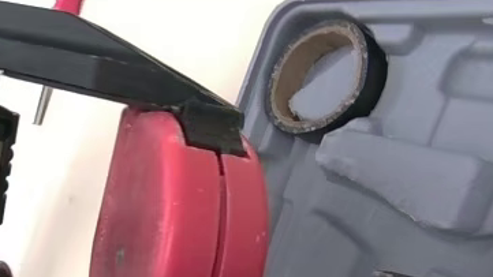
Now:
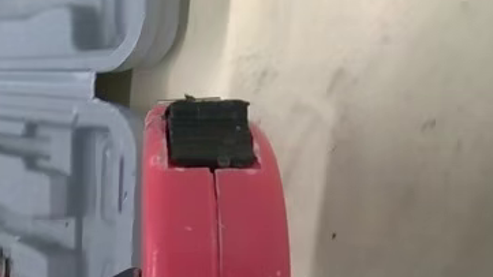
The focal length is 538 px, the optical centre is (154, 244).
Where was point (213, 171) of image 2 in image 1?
moved
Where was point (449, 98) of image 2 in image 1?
out of view
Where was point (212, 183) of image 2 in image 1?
moved
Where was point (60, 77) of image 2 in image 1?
out of view
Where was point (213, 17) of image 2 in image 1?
out of view
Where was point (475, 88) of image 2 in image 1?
out of view
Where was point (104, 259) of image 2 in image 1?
out of view
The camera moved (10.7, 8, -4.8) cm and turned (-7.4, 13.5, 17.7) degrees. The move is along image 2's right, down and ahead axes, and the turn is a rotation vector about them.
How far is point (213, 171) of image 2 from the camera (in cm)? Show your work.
In image 1: it moved, so can't triangulate
Estimated depth: about 7.3 cm
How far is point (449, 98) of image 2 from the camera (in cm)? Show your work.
In image 1: out of view, so can't triangulate
Estimated depth: about 11.1 cm
